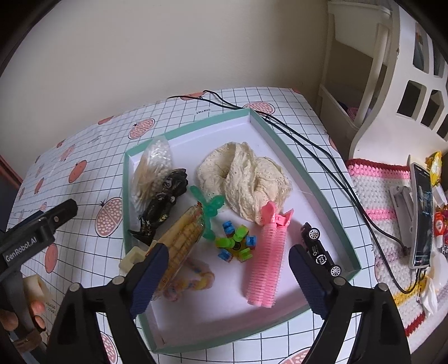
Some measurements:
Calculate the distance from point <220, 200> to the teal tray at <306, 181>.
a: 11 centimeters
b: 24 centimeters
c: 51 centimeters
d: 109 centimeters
a
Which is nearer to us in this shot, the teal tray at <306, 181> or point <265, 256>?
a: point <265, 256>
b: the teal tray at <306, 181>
a
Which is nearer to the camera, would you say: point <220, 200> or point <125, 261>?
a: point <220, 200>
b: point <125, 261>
b
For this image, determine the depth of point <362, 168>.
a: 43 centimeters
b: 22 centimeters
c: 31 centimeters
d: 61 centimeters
b
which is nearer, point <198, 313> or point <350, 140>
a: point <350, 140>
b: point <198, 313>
b
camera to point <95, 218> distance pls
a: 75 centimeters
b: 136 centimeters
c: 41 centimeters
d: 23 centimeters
d
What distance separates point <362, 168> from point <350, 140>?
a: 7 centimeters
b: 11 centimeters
b
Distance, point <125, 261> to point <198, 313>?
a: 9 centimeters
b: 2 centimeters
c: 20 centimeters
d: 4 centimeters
a
